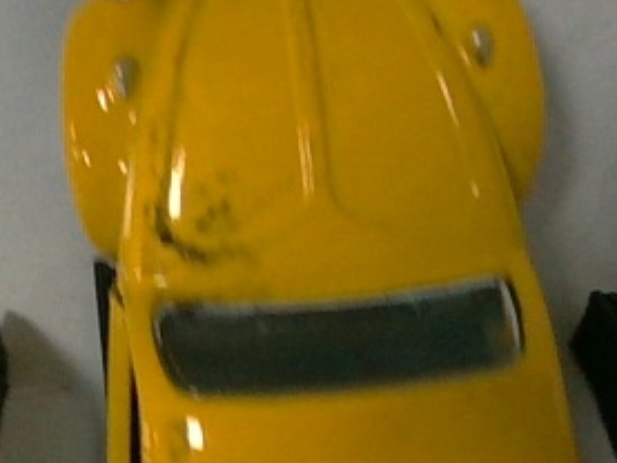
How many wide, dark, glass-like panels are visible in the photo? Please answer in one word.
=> One
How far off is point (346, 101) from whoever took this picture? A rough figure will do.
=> about 8 cm
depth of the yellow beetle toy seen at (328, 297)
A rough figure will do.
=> about 8 cm
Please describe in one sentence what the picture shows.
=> The picture is a close view from above of a glossy yellow toy car with dark smudges on its bonnet, resting on a pale grey surface with black gripper parts at the edges.
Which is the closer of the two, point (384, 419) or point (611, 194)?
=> point (384, 419)
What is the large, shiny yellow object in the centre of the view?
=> It is a toy car with a rounded, Beetle-like shape.
